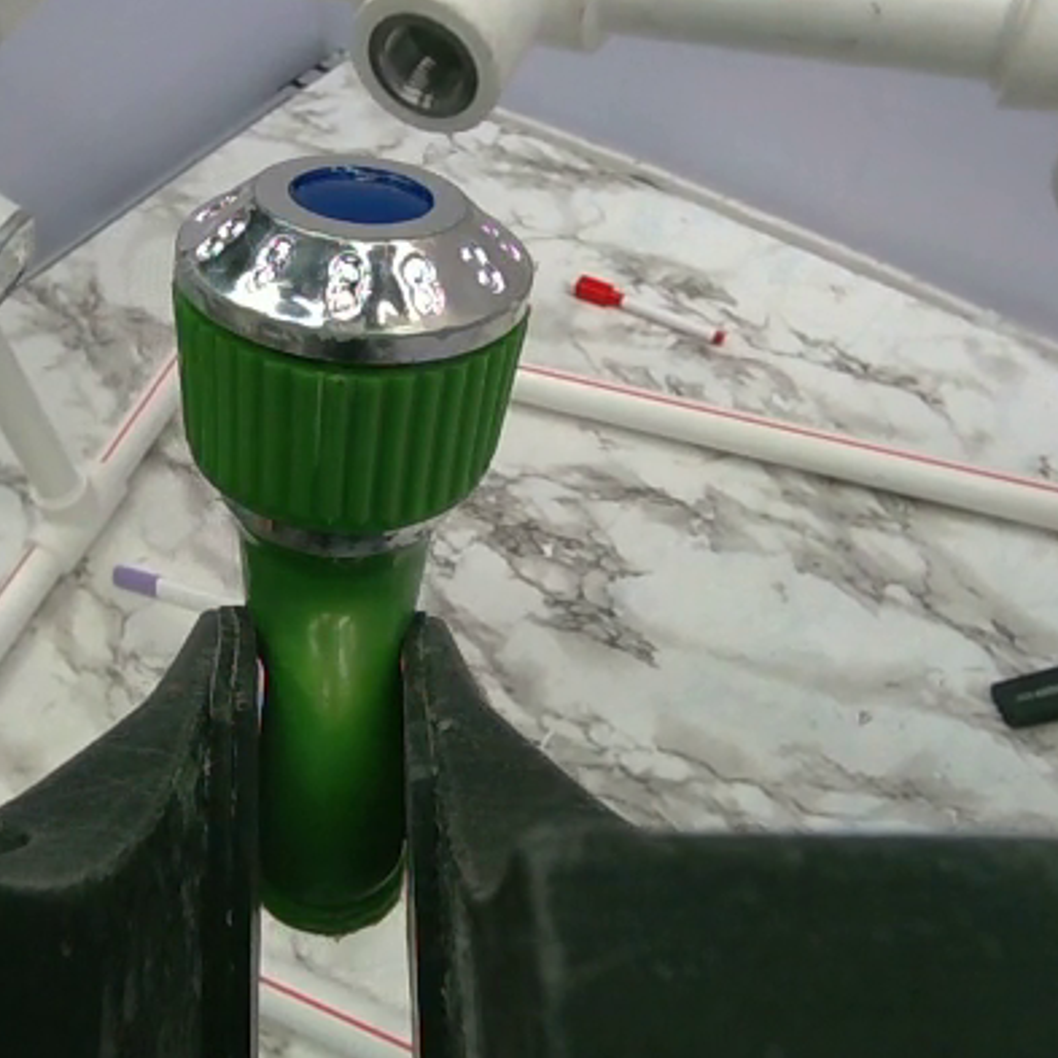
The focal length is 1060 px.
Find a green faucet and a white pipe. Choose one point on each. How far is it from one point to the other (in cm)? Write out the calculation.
Green faucet: pixel (351, 297), depth: about 9.9 cm
White pipe: pixel (1021, 499), depth: about 57.5 cm
Gap in the image plane: about 35.6 cm
Depth gap = 57.5 - 9.9 = 47.6 cm
Total distance = sqrt(gap in the image plane^2 + depth gap^2) = sqrt(35.6^2 + 47.6^2) = 59.4 cm
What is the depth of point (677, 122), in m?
0.76
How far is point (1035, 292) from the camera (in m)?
0.65
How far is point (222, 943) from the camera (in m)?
0.11
